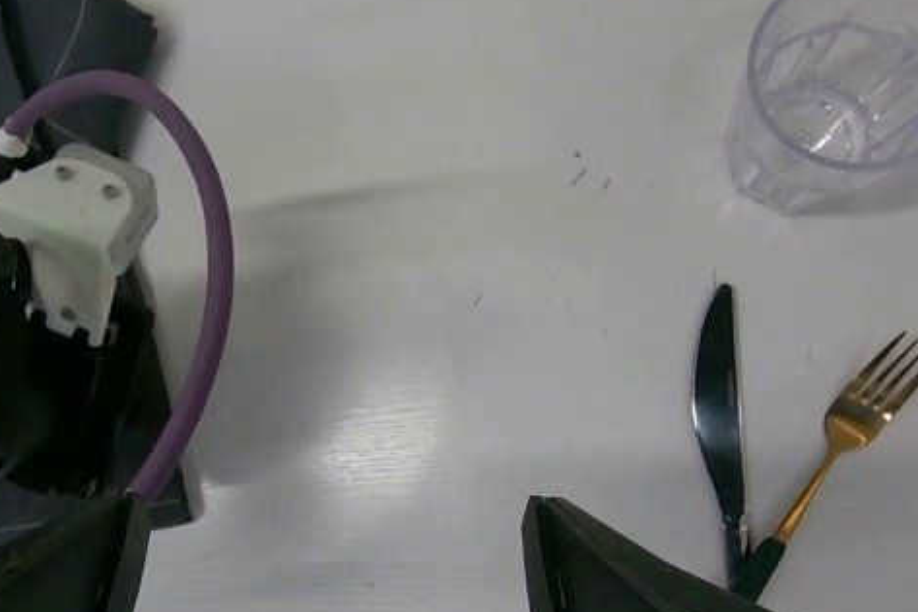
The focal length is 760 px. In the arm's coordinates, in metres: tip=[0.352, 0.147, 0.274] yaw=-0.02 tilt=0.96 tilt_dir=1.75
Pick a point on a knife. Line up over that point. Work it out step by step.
Knife: at (717, 377)
Going straight down, the gripper lands at: (487, 482)
Gap right in the picture ≈ 0.111 m
Gap up in the picture ≈ 0.050 m
Picture right, in the arm's axes = (cos(yaw), sin(yaw)) = (cos(-0.02), sin(-0.02)) = (1.000, -0.020)
Picture up, in the arm's axes = (-sin(yaw), cos(yaw)) = (0.020, 1.000)
Move = gap right * picture right + gap up * picture up = 0.111 * (1.000, -0.020) + 0.050 * (0.020, 1.000) = (0.112, 0.048) m
Goal = tip + move = (0.352, 0.147) + (0.112, 0.048) = (0.464, 0.195) m
Length of the move = sqrt(0.112^2 + 0.048^2) = 0.122 m
Lined up before moving (within 0.02 m)? 0.122 >= 0.02, so no
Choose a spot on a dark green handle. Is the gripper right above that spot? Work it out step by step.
Dark green handle: at (755, 576)
Going straight down, the gripper lands at: (487, 482)
Gap right in the picture ≈ 0.125 m
Gap up in the picture ≈ -0.044 m
Picture right, in the arm's axes = (cos(yaw), sin(yaw)) = (cos(-0.02), sin(-0.02)) = (1.000, -0.020)
Picture up, in the arm's axes = (-sin(yaw), cos(yaw)) = (0.020, 1.000)
Move = gap right * picture right + gap up * picture up = 0.125 * (1.000, -0.020) + (-0.044) * (0.020, 1.000) = (0.124, -0.046) m
Goal = tip + move = (0.352, 0.147) + (0.124, -0.046) = (0.476, 0.101) m
Length of the move = sqrt(0.124^2 + (-0.046)^2) = 0.132 m
Lined up (within 0.02 m)? 0.132 >= 0.02, so no
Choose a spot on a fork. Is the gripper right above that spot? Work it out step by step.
Fork: at (876, 393)
Going straight down, the gripper lands at: (487, 482)
Gap right in the picture ≈ 0.180 m
Gap up in the picture ≈ 0.042 m
Picture right, in the arm's axes = (cos(yaw), sin(yaw)) = (cos(-0.02), sin(-0.02)) = (1.000, -0.020)
Picture up, in the arm's axes = (-sin(yaw), cos(yaw)) = (0.020, 1.000)
Move = gap right * picture right + gap up * picture up = 0.180 * (1.000, -0.020) + 0.042 * (0.020, 1.000) = (0.181, 0.038) m
Goal = tip + move = (0.352, 0.147) + (0.181, 0.038) = (0.533, 0.185) m
Length of the move = sqrt(0.181^2 + 0.038^2) = 0.185 m
Lined up (within 0.02 m)? 0.185 >= 0.02, so no
